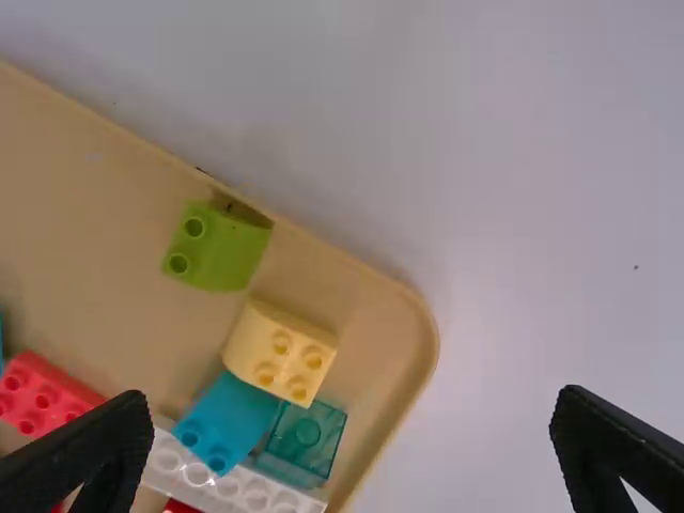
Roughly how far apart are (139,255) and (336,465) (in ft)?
0.485

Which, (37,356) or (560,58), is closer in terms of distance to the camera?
(560,58)

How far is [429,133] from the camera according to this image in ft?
0.642

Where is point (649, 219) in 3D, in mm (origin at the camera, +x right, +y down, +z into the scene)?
(145, -20, 201)

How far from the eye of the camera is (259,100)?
19.4 cm

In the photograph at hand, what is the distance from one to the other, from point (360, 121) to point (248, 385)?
136 mm

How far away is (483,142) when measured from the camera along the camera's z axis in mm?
196

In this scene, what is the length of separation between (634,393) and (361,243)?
0.535 ft

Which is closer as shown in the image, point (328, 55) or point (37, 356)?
point (328, 55)

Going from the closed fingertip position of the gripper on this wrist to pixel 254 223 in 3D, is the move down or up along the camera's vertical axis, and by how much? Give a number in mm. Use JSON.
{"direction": "up", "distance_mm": 51}

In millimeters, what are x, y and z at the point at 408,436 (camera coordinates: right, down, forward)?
(31, 94, 221)

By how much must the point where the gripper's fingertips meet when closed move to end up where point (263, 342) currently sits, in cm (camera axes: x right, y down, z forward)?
(-4.0, 0.3, 9.5)

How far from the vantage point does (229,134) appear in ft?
0.644

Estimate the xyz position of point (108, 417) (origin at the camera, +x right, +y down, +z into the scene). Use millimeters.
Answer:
(-46, 30, 79)

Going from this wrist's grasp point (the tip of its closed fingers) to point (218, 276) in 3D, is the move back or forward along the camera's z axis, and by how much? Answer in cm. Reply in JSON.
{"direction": "forward", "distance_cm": 8.7}

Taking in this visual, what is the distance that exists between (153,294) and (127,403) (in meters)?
0.133

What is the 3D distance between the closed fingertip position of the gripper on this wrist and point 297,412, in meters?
0.118

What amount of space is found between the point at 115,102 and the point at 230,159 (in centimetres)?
5.9

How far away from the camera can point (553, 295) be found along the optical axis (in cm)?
20.8

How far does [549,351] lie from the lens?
21.2cm

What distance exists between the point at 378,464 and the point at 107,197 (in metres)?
0.194

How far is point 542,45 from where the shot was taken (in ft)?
0.620

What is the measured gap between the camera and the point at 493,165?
0.198 m

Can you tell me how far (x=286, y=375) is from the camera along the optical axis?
191 millimetres
